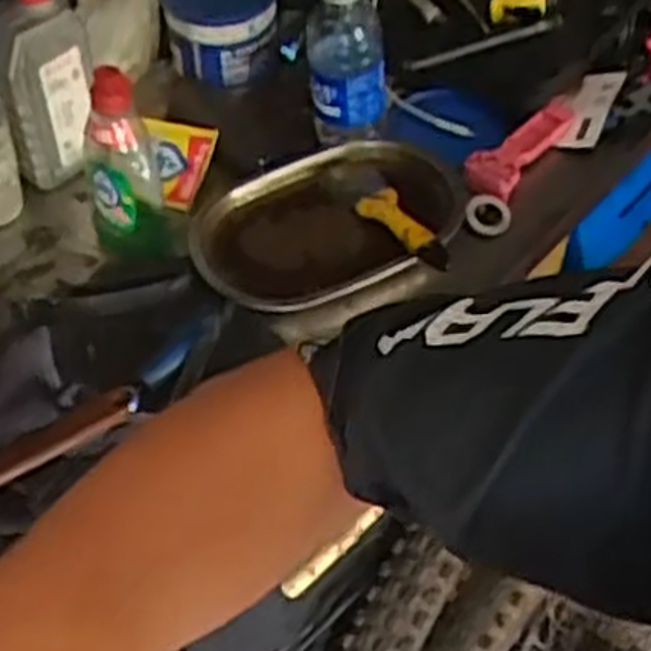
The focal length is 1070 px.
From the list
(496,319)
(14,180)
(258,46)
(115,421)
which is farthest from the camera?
(258,46)

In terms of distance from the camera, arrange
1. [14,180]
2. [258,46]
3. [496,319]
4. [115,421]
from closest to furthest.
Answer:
[496,319]
[115,421]
[14,180]
[258,46]

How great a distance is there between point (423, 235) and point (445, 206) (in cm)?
4.9

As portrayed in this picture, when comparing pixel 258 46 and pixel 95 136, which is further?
pixel 258 46

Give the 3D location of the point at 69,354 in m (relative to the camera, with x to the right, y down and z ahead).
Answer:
(-0.192, 0.022, 0.793)

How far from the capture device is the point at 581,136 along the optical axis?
36.36 inches

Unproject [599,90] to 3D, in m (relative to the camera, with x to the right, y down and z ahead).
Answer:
(0.238, -0.203, 0.940)

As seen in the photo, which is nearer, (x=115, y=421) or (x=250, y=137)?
(x=115, y=421)

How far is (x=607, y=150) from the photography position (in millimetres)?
911

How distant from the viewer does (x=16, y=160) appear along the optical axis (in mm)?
878

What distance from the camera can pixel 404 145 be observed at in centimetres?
92.5

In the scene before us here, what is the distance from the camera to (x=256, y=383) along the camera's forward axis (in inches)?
16.03

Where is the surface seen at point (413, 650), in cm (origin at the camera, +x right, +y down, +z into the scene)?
(7.3, 27.0, 88.1)

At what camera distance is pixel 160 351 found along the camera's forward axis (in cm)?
79.0

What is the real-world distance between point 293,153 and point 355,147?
57 mm

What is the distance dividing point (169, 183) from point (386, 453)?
0.59 metres

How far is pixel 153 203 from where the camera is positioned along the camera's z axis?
903 mm

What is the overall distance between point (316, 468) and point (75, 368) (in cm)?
44.6

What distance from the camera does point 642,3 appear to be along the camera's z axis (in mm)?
986

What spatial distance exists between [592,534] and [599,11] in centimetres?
72.2

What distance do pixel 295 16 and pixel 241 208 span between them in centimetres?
24.1

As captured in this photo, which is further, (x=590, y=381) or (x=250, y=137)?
(x=250, y=137)

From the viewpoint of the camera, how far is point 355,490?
40.7 centimetres
